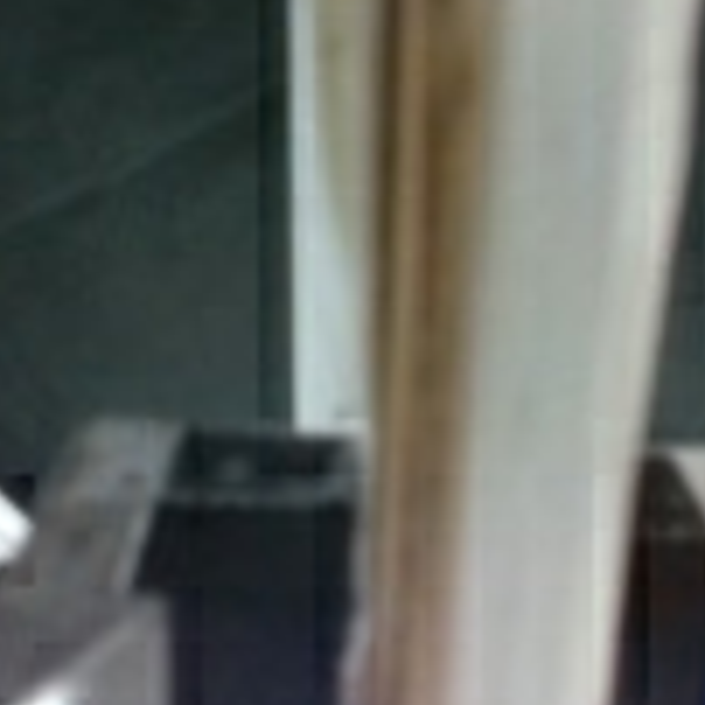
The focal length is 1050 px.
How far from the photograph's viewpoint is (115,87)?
20.02 inches

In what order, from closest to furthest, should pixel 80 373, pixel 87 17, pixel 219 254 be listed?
pixel 87 17
pixel 219 254
pixel 80 373

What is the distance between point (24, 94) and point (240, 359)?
18.0 cm

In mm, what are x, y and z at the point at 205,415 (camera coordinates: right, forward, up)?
(-88, 637, -38)

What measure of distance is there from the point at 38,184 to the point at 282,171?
0.429 feet

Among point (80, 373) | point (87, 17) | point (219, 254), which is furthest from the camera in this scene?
point (80, 373)

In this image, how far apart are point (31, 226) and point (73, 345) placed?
8.0 cm

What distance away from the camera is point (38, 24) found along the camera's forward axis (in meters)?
0.49

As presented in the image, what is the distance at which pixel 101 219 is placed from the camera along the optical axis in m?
0.56

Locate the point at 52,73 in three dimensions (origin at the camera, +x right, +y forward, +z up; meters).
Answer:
(-0.141, 0.509, 0.132)

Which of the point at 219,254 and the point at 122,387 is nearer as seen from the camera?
the point at 219,254

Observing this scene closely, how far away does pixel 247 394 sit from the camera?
62.1 cm

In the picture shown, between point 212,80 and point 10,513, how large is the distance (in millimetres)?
214

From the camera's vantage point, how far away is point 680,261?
1.657 ft

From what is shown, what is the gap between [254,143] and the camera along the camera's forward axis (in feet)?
1.68

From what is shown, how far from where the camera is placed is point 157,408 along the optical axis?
639 millimetres

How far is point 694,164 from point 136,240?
283mm

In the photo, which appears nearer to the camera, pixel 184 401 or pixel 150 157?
pixel 150 157

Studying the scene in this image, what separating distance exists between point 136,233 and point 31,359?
0.12 meters

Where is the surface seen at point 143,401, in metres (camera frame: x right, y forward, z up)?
(-0.125, 0.636, -0.029)

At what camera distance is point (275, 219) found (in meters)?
0.54

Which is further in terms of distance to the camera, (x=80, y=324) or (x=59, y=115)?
(x=80, y=324)

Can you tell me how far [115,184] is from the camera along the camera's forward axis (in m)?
0.54
